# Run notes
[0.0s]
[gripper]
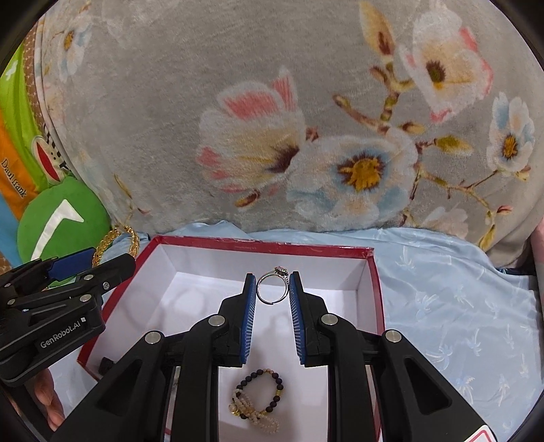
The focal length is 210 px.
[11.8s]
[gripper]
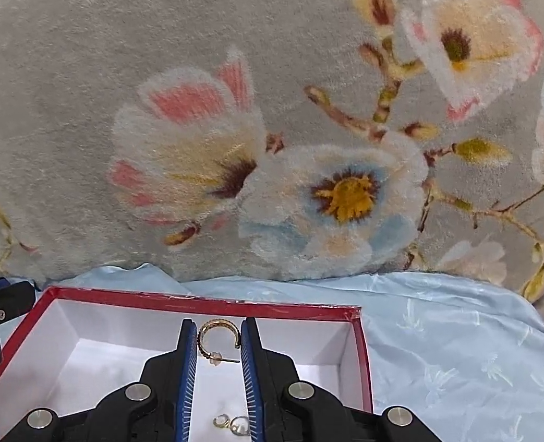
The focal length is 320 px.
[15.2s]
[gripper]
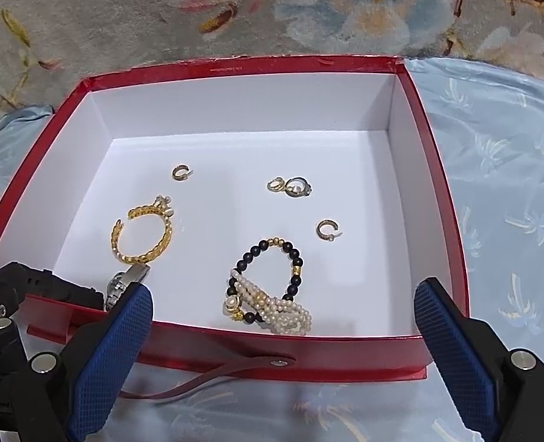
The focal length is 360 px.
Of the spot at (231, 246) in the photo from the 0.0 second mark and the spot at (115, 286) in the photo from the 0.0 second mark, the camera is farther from the spot at (231, 246) in the photo from the 0.0 second mark.
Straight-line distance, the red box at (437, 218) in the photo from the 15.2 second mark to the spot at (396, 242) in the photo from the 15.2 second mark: 7.3 cm.
